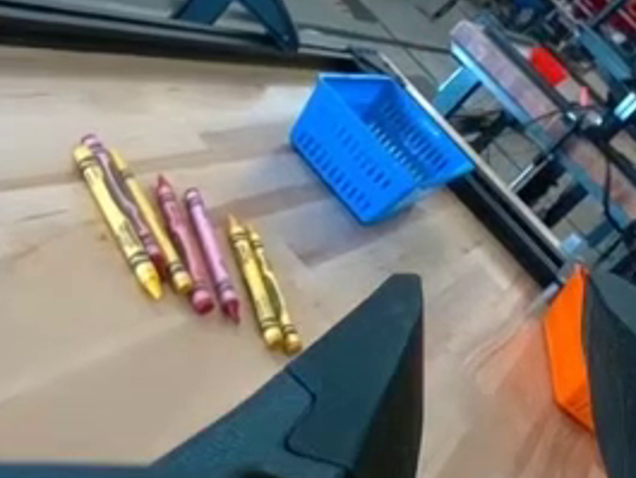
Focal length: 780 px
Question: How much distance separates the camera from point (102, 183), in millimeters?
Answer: ~392 mm.

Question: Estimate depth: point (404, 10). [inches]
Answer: ~180 in.

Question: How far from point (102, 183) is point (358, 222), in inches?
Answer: ~9 in.

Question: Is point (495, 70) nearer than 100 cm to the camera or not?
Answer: No.

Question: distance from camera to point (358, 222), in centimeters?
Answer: ~57 cm.

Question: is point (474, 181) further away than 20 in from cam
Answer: Yes.

